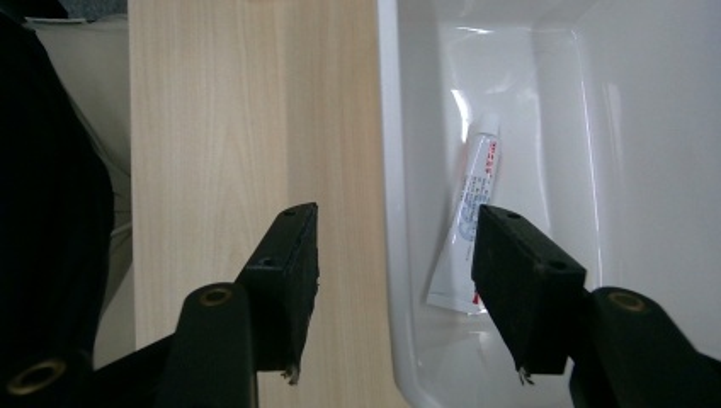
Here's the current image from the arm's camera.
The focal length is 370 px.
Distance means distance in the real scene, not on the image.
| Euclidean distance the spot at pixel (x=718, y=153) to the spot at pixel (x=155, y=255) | 0.37m |
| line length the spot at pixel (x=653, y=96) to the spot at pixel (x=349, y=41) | 0.22m |
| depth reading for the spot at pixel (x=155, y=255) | 0.25m |
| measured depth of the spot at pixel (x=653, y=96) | 0.26m |
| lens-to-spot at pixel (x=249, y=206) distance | 0.26m |
